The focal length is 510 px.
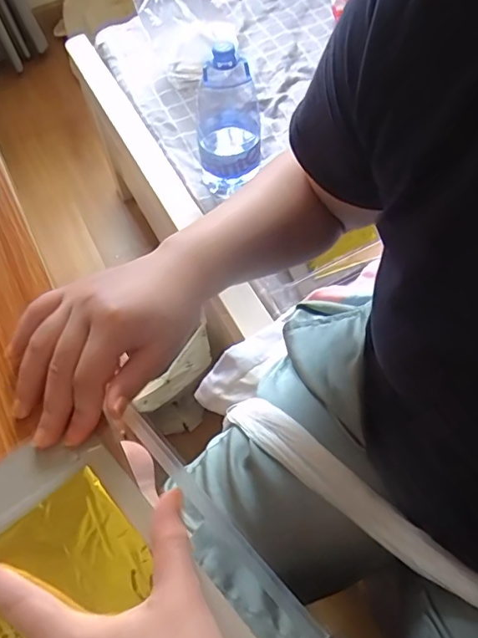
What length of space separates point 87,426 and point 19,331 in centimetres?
8.3

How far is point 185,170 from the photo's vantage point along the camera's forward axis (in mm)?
889

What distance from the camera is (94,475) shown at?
0.298 meters

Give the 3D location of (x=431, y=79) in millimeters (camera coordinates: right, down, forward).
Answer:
(93, -116, 248)

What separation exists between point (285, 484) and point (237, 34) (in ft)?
3.071

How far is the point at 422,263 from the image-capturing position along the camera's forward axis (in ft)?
0.972

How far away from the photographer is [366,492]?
1.495 feet

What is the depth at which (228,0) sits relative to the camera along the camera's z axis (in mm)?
1130

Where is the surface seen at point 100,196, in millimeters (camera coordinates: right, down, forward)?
(-434, -382, 1587)

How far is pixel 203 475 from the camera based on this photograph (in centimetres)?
50.9

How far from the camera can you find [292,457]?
0.478m

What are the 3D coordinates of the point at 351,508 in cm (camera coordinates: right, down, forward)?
(10.0, 17.0, 45.2)

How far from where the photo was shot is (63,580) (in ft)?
0.896

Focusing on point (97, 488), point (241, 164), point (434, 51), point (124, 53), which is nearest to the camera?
point (434, 51)

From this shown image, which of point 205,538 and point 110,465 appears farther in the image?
point 205,538

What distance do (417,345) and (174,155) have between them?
695 mm

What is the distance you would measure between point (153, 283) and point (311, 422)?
0.775ft

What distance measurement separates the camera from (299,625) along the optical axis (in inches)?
16.18

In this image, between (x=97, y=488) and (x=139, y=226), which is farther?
(x=139, y=226)

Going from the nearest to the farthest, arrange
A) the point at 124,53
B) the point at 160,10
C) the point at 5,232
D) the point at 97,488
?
the point at 97,488, the point at 5,232, the point at 160,10, the point at 124,53

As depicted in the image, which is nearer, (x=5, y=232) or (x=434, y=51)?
(x=434, y=51)

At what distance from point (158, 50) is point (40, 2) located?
1.103 meters

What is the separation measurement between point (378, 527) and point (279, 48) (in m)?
0.947
